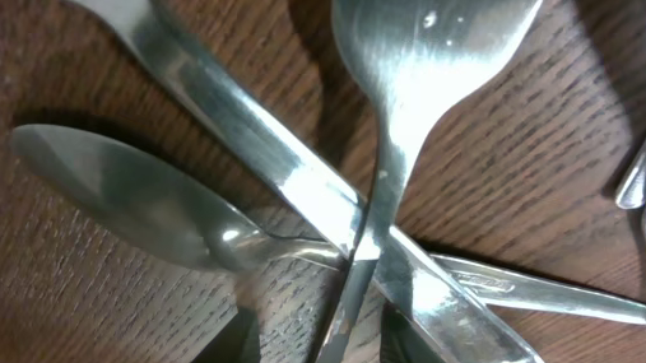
(1) Tell me how far into the scene the spot at pixel column 47, row 327 sits, measured from the camera. Roughly is fine.
Solution: 10 centimeters
(2) For this image, determine the depth of the spot at pixel column 367, row 158. Roughly is fine.
Solution: 7 centimeters
(3) At what distance from the camera does the spot at pixel column 551, row 129 appear? Roughly is fine.
Solution: 7 centimeters
(4) From this vantage point, how far off is the spot at pixel column 60, row 257? Roughly is fine.
Solution: 8 centimeters
(5) Which one is farther, camera-wise: the spot at pixel column 389, row 288 or the spot at pixel column 74, row 19?
Solution: The spot at pixel column 389, row 288
